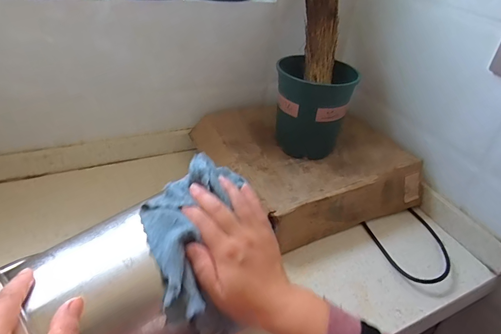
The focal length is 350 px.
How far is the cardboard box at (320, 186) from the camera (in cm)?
75.5
